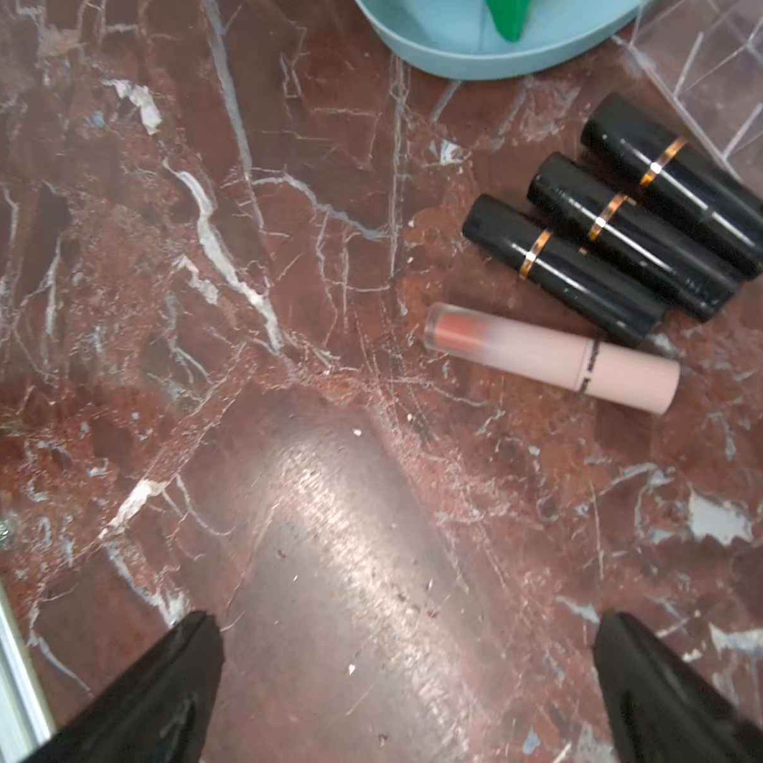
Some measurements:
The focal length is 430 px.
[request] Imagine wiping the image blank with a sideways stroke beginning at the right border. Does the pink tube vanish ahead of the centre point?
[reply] yes
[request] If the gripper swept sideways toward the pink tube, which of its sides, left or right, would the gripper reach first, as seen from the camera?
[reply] left
